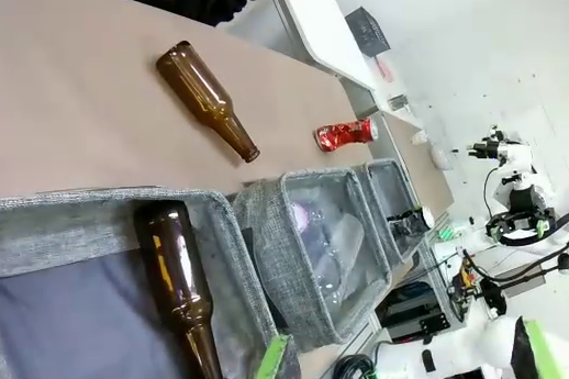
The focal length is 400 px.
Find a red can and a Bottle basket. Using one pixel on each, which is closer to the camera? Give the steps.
Red can: at (345, 133), depth ≈ 81.3 cm
Bottle basket: at (46, 231), depth ≈ 26.7 cm
Comparison: 26.7 < 81.3
Answer: Bottle basket
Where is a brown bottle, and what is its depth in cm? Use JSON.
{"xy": [180, 292], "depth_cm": 34.3}
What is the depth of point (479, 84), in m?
3.032
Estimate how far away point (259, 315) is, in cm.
39.8
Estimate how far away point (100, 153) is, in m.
0.356
